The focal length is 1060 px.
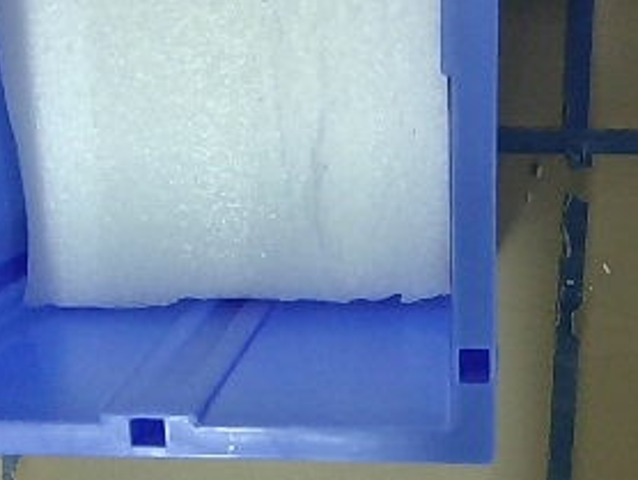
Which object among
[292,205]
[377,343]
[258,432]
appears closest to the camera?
[258,432]

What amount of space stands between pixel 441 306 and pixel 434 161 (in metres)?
0.06

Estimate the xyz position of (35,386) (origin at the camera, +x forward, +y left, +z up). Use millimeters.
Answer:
(341, 91, -47)

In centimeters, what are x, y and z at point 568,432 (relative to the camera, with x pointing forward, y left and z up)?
(43.7, -10.3, -8.0)

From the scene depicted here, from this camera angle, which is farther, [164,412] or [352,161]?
[352,161]

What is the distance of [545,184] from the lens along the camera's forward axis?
41.8 centimetres

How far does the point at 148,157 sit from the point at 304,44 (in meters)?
0.07

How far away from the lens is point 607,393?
431mm

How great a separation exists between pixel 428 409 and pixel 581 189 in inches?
5.67

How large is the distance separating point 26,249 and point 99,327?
0.186ft

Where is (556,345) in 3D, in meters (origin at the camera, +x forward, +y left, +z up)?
(0.430, -0.096, -0.043)

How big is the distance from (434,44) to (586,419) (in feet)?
0.55

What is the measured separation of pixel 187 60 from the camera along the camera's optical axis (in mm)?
393

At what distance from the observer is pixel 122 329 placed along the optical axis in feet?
1.29

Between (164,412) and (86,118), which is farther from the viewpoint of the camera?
(86,118)

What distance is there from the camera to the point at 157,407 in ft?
1.03

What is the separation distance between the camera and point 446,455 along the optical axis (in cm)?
30.0

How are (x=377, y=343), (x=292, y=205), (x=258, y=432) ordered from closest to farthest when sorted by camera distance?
1. (x=258, y=432)
2. (x=377, y=343)
3. (x=292, y=205)

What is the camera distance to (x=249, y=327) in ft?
1.27

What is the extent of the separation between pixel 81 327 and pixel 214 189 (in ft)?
0.24

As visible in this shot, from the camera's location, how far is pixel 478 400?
0.30 m

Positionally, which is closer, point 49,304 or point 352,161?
point 352,161

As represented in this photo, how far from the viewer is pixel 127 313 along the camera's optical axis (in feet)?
1.35
